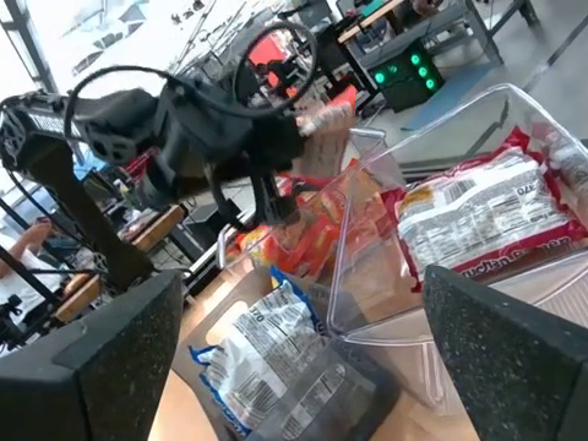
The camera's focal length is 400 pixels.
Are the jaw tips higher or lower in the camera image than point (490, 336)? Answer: Higher.
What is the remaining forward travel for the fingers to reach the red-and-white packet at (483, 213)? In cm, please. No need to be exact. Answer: 19 cm.
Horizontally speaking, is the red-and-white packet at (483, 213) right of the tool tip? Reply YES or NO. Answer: YES
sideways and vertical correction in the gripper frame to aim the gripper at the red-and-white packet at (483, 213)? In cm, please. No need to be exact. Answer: 15 cm right and 5 cm down.
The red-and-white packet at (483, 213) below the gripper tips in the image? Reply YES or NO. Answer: NO.
